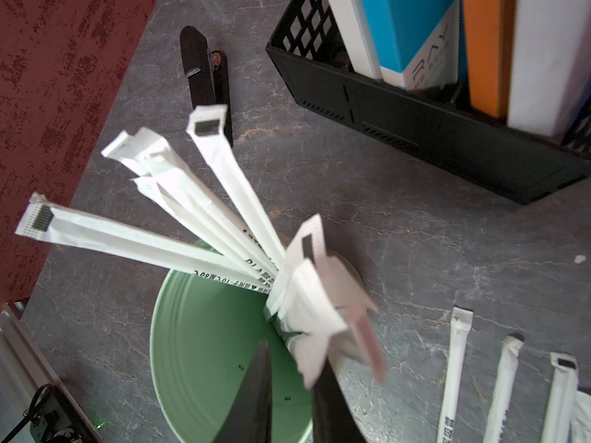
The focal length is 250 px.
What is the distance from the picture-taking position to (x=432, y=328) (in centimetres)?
22.5

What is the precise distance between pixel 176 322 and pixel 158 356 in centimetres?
1.9

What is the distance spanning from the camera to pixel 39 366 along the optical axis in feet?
1.342

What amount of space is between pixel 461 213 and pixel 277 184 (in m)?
0.192

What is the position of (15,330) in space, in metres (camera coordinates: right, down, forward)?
(-0.508, 0.185, 0.446)

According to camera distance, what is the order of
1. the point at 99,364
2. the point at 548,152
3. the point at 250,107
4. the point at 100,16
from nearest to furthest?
the point at 548,152 < the point at 250,107 < the point at 99,364 < the point at 100,16

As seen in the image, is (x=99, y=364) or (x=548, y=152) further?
(x=99, y=364)

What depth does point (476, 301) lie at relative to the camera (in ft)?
0.712

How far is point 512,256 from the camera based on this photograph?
0.213m

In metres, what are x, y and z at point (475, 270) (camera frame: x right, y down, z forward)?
(0.157, 0.040, 0.220)

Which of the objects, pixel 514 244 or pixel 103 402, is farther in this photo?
pixel 103 402

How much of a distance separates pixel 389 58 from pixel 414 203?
0.425ft

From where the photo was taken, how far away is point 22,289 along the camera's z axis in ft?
1.588

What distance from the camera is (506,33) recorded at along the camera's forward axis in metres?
0.118

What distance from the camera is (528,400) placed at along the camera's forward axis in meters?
0.197

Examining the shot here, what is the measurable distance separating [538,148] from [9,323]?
0.773 meters

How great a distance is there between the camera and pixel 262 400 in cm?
7.5
